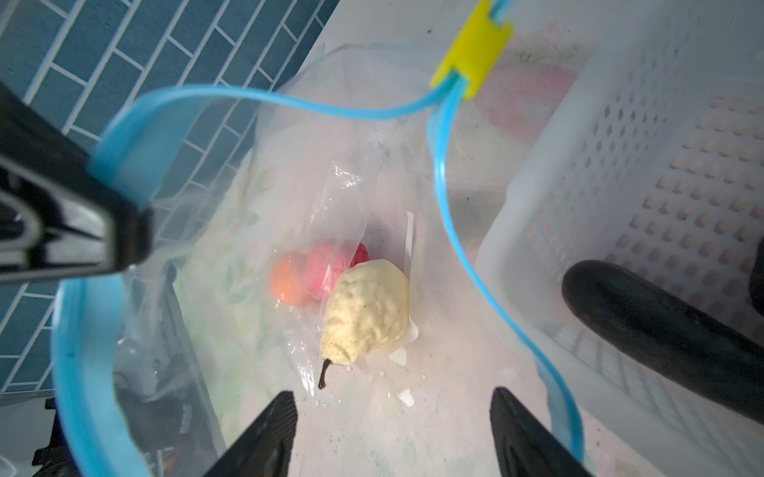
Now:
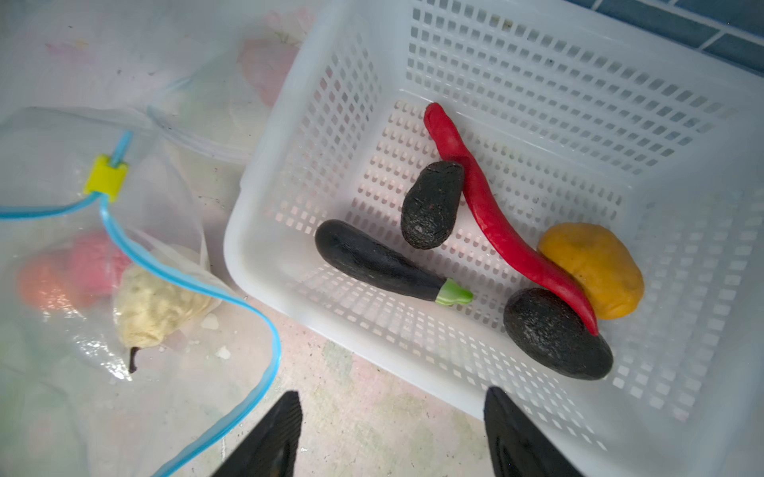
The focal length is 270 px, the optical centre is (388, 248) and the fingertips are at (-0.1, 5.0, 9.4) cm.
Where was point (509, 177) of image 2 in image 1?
out of view
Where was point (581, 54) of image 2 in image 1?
out of view
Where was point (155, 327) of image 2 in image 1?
[353, 345]
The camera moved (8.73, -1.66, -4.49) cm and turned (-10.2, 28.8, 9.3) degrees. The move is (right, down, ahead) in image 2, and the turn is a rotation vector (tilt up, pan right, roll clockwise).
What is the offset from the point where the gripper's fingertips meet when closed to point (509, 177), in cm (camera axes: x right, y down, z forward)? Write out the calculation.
Match in image 1: out of view, so can't triangulate
Depth by eye ≈ 28.8 cm
Right of the camera ≈ 13.0 cm
Down from the camera ≈ -7.2 cm
Offset = (right, down, depth) - fingertips = (13.0, -7.2, 28.8) - (-0.1, 5.0, 9.4) = (13.1, -12.2, 19.4) cm
Would closing now pinch that exact spot? no
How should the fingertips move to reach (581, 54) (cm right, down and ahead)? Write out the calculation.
Match in image 1: out of view, so can't triangulate
Depth by eye ≈ 19.9 cm
Right of the camera ≈ 14.3 cm
Down from the camera ≈ -13.5 cm
Offset = (right, down, depth) - fingertips = (14.3, -13.5, 19.9) - (-0.1, 5.0, 9.4) = (14.4, -18.5, 10.5) cm
Would closing now pinch that exact spot? no
